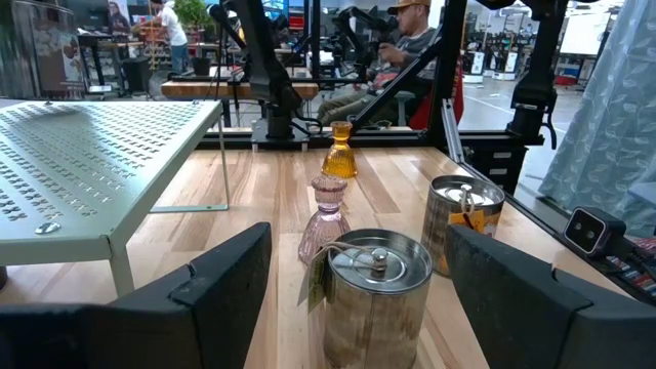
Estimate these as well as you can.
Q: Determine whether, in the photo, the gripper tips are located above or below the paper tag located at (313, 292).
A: In the photo, the gripper tips are above the paper tag located at (313, 292).
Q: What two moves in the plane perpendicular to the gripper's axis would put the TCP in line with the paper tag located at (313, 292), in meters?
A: The gripper should go 0.025 m left and 0.116 m down.
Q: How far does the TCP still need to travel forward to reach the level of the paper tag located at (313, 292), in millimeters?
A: It's 126 mm.
